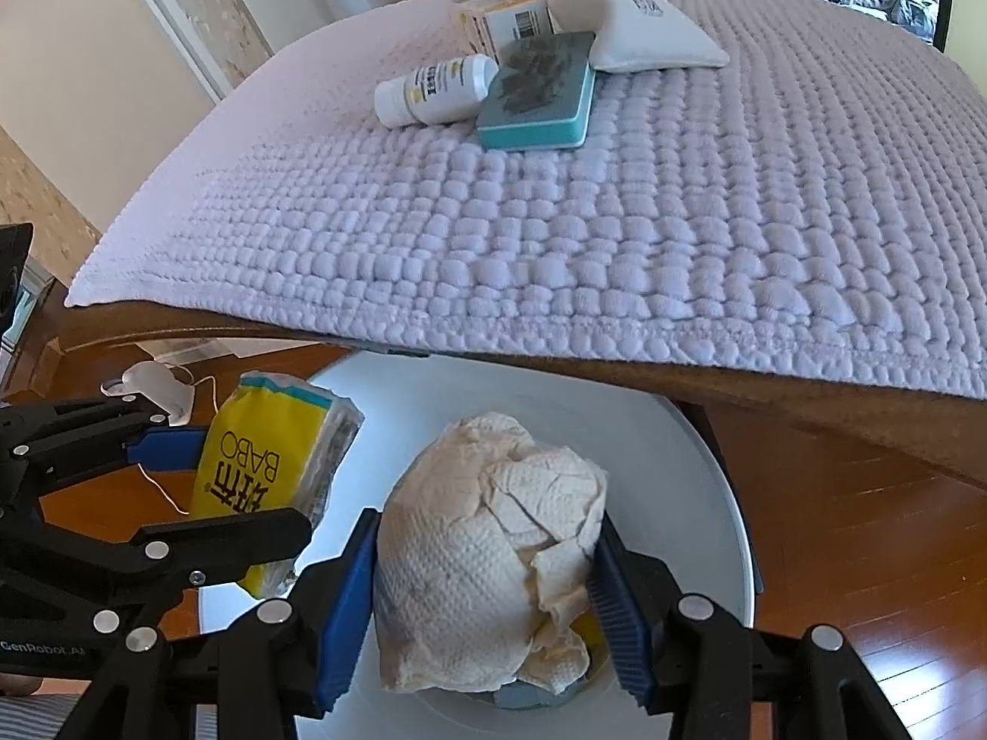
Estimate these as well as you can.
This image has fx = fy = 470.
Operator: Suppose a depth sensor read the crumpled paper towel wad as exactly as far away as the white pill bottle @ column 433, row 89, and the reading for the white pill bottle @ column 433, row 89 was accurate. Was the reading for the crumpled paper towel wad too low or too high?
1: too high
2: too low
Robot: 1
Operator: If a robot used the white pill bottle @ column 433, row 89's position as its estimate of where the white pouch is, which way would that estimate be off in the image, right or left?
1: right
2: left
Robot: 2
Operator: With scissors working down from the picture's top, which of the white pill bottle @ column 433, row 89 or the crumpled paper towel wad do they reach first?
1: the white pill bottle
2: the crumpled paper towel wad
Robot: 1
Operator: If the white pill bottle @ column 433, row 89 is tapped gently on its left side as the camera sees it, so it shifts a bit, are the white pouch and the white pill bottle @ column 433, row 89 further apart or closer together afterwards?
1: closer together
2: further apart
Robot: 1
